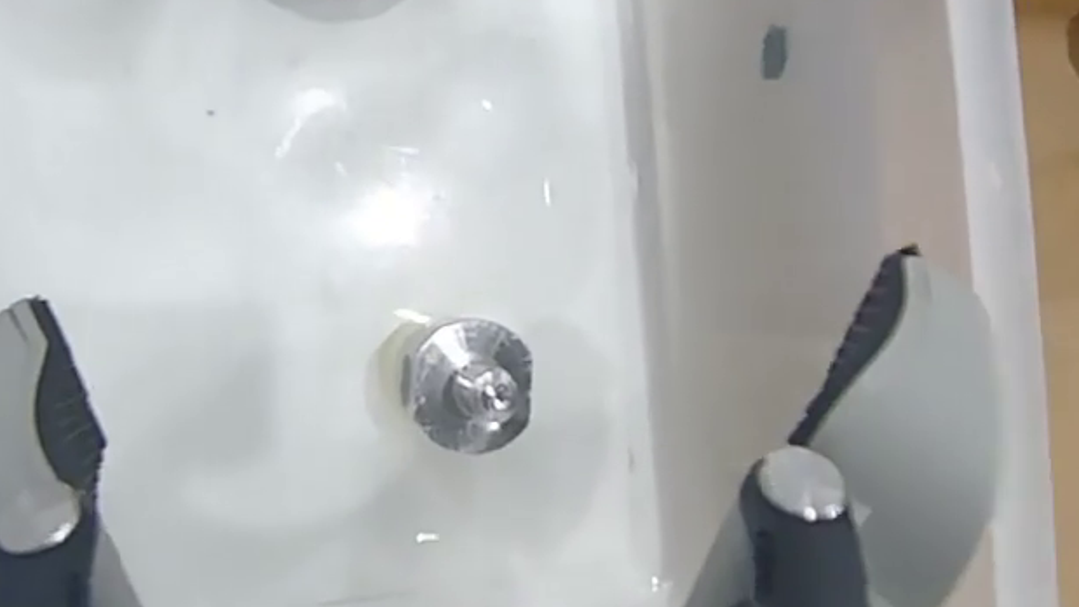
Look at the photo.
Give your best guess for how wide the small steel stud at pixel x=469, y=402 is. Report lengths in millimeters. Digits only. 26
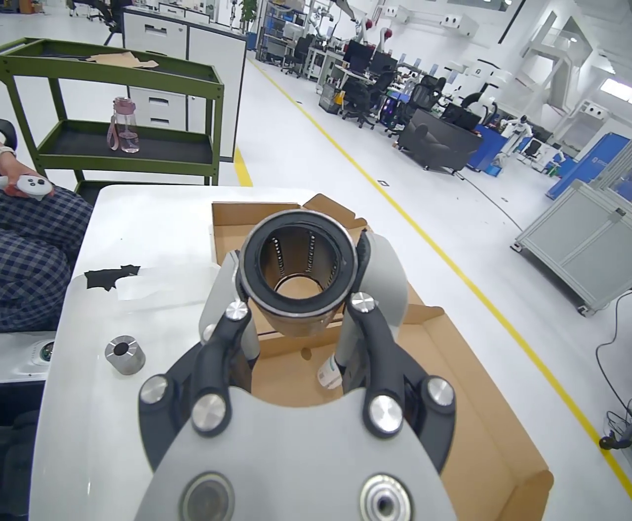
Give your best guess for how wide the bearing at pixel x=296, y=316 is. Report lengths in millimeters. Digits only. 52
